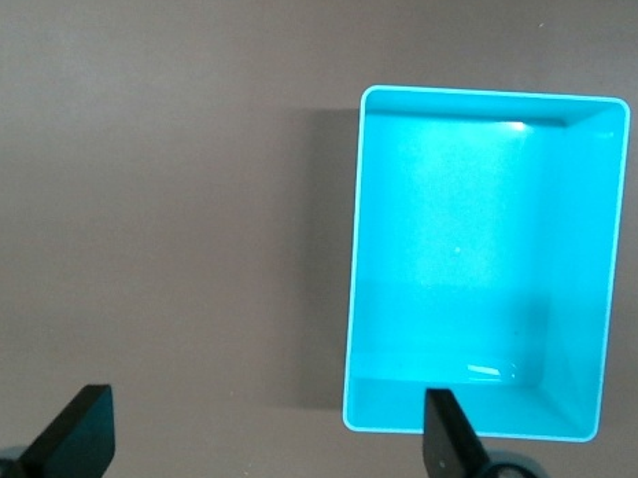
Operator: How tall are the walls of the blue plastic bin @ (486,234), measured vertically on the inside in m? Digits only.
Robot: 0.11
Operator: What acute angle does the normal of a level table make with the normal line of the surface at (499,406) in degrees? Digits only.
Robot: 87
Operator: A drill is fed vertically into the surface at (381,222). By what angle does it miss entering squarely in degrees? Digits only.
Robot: 0
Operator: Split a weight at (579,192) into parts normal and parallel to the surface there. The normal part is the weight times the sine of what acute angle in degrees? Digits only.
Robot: 3
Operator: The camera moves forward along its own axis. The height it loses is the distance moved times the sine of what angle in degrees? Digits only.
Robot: 82
